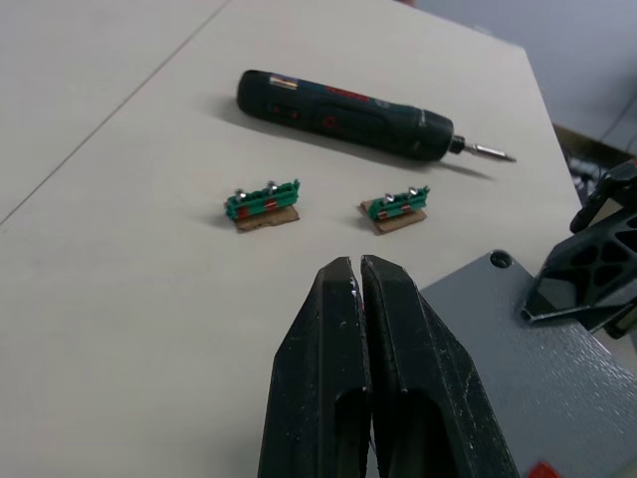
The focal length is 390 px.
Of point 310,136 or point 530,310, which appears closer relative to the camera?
point 530,310

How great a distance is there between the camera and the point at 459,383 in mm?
60

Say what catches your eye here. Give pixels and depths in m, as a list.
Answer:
- black electric screwdriver (348, 112): 0.299 m

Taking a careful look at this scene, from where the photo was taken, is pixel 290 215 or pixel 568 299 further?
pixel 290 215

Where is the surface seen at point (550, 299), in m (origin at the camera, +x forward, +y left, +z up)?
(0.124, -0.075, -0.019)

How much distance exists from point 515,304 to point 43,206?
23.2 cm

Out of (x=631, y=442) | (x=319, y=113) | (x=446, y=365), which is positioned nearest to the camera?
(x=446, y=365)

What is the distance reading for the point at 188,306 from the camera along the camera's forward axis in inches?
7.66

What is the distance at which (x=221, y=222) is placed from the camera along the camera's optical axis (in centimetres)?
23.6

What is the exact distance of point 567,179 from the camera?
15.36 inches

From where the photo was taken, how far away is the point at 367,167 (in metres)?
0.310

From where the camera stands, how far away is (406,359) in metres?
0.061

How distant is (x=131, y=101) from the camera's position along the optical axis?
0.287 m

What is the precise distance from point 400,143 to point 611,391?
0.794ft

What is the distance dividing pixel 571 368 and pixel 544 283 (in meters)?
0.029

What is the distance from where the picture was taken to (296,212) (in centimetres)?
25.3

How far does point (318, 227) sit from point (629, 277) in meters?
0.168

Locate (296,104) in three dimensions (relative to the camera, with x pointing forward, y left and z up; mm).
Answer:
(292, 16, 101)
